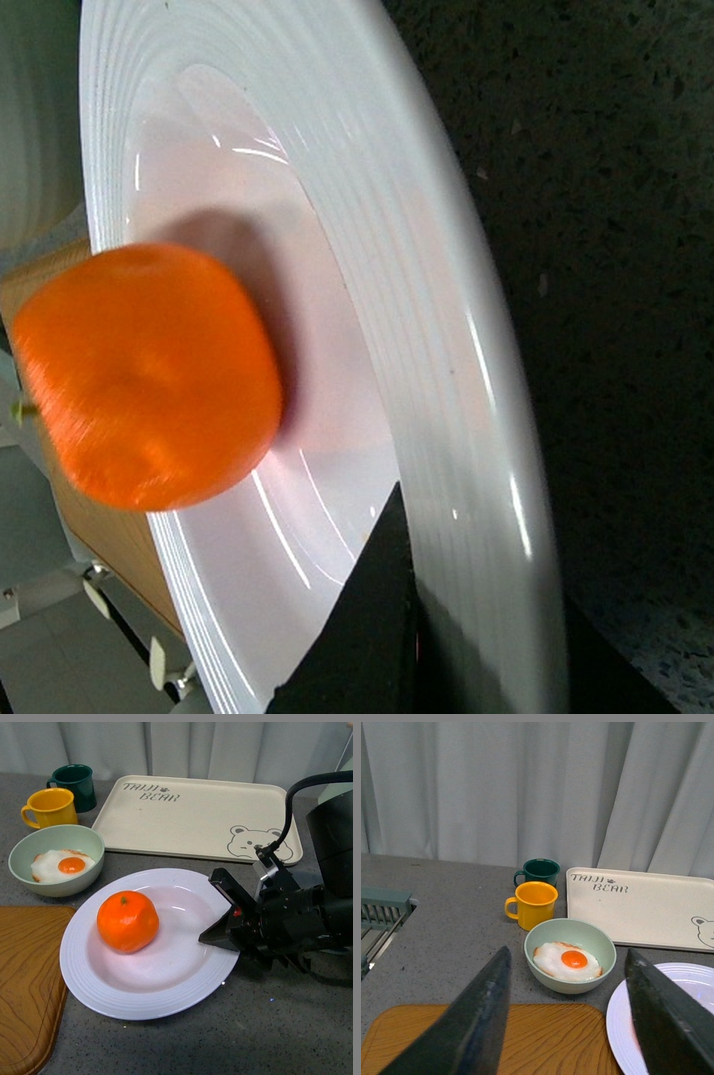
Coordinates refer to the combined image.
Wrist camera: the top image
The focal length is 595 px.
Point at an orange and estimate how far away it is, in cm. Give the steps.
Position in the image: (146, 375)
Endpoints: (100, 253), (206, 498)
Size in the image = √((206 - 100)² + (498 - 253)²) = 267 px
Physical size ≈ 6.4 cm
Distance from the camera = focal length × physical size / size in the image = 595 × 6.4 / 267 = 14.3 cm
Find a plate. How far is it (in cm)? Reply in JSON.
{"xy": [402, 284], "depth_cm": 6.3}
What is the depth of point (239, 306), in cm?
14.3
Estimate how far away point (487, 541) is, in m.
0.061
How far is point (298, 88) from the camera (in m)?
0.070
